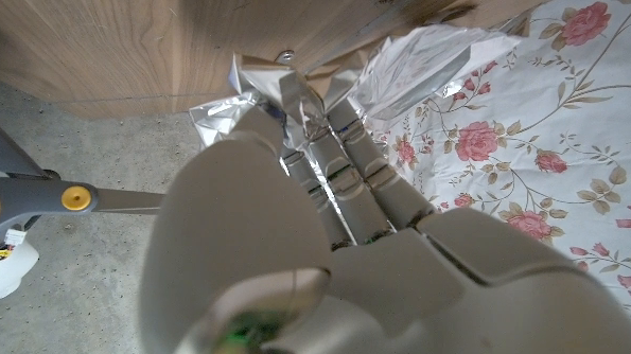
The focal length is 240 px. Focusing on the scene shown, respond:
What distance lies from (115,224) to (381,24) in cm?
82.4

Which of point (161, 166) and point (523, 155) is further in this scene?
point (161, 166)

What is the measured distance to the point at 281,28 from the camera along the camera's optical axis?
314 mm

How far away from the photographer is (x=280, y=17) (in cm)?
28.6

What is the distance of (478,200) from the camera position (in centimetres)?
55.1

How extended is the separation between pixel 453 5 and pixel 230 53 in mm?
323

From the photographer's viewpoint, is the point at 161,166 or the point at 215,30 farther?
the point at 161,166

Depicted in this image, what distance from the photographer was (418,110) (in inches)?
25.51

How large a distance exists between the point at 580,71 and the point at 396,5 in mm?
320

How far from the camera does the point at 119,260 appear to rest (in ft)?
2.21

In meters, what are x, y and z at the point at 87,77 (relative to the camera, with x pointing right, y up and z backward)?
(-0.350, 0.139, -0.353)

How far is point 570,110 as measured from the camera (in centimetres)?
40.9

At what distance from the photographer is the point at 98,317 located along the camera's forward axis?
0.66 m

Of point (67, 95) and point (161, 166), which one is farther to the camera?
point (161, 166)

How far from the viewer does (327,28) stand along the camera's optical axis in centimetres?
33.9

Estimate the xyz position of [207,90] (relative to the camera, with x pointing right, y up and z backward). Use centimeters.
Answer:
(-24.8, 18.0, -53.5)

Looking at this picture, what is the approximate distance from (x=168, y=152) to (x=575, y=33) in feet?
3.05

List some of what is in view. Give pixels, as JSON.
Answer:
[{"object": "creased foil", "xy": [417, 66]}]
